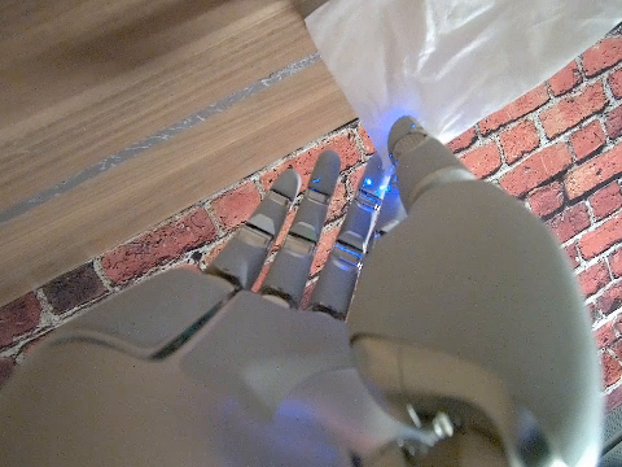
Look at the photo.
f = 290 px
Tell me: point x=115, y=125 or point x=240, y=97, which is nearer the camera? -> point x=115, y=125
So how far away from us is point x=263, y=44 in this picture, in mm? Just the number. -> 224
Would you say point x=61, y=95 sits under 100 mm away from the camera? Answer yes or no. -> No.
Depth to point x=557, y=228, please. In mm, please. Just the number. -> 562
